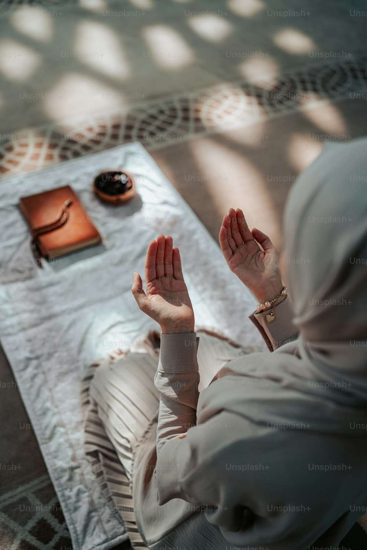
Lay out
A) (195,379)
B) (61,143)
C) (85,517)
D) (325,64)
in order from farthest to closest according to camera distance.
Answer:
(325,64) → (61,143) → (85,517) → (195,379)

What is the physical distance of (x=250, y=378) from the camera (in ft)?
2.47

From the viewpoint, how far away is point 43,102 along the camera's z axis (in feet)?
10.0

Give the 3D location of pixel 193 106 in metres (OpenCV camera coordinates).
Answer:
(0.08, -1.27, 3.16)

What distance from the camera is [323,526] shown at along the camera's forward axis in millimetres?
786

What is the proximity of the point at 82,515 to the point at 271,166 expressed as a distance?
2246 millimetres

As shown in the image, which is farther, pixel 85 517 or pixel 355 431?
pixel 85 517

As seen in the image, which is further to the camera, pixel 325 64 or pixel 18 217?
pixel 325 64

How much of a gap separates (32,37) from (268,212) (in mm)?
2743

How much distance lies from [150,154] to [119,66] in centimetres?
121

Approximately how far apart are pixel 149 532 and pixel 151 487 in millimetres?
104

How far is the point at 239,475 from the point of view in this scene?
71 cm

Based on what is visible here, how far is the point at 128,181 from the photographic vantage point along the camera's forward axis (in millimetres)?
2281

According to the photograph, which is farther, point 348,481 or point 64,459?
point 64,459

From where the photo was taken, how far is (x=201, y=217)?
2.45 meters

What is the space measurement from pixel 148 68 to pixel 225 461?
3.44 m

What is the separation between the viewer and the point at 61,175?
8.10 feet

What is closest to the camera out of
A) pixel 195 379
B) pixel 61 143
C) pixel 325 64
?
pixel 195 379

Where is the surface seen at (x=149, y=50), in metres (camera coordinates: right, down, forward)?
(-0.30, -1.97, 3.68)

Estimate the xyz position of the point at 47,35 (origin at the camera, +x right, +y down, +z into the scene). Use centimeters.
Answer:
(-120, -212, 370)

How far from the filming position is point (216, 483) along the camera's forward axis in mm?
736

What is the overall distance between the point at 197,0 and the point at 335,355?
4.75 metres

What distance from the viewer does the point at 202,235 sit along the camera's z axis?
7.57ft
